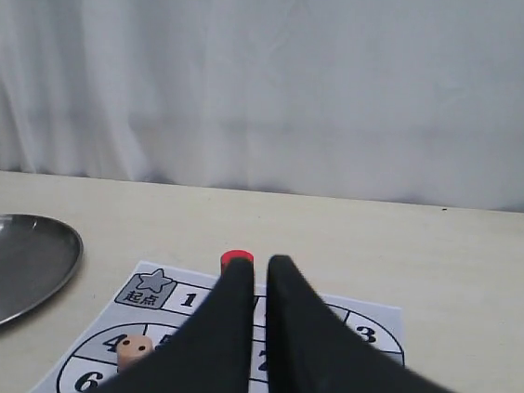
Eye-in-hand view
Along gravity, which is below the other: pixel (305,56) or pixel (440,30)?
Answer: pixel (305,56)
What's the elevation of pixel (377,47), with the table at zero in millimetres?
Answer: 230
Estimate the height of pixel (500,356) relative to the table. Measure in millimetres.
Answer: 0
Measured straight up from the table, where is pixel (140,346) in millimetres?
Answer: 20
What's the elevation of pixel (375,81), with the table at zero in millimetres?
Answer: 183
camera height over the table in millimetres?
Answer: 304
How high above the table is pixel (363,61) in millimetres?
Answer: 211
